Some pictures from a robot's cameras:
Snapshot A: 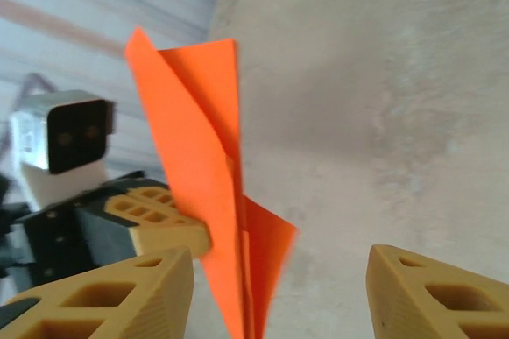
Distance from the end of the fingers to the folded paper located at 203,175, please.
Estimated at 0.101m.
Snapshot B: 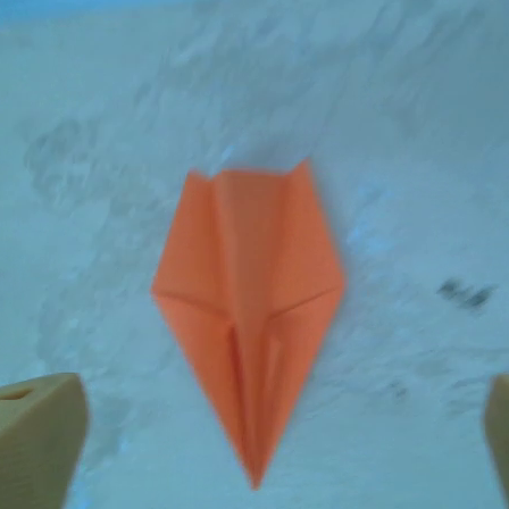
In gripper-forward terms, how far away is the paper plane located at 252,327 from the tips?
Still 0.157m.
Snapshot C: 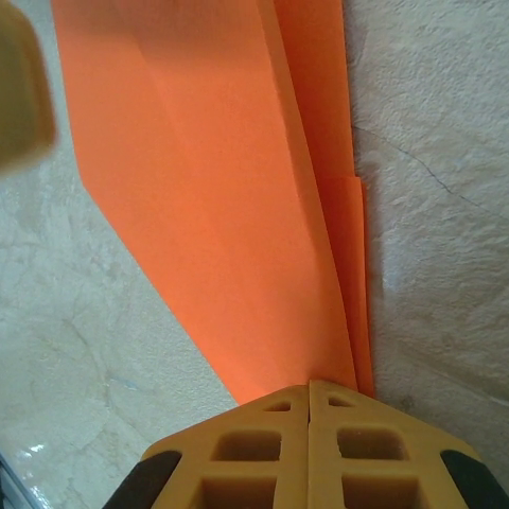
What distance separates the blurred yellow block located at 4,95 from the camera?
It's about 0.041m away.
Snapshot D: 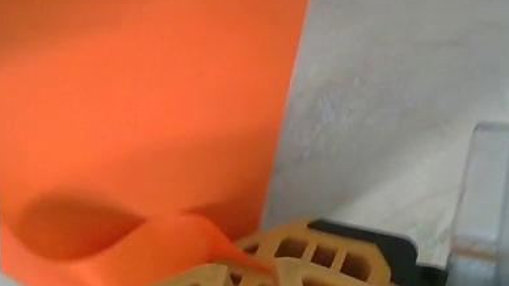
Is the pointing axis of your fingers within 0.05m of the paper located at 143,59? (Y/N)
Y
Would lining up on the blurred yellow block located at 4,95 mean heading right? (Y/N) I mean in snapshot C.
N
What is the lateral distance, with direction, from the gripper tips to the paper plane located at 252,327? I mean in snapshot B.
Roughly 0.021m left.
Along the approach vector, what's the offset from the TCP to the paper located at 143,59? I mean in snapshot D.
Looks like 0.069m.
